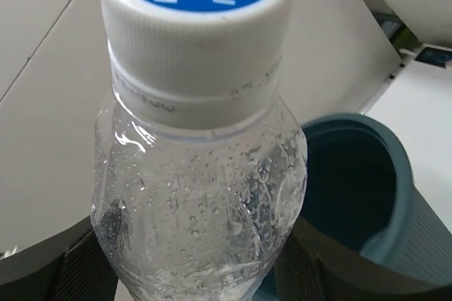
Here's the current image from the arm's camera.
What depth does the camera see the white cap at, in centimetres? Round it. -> Approx. 6 cm
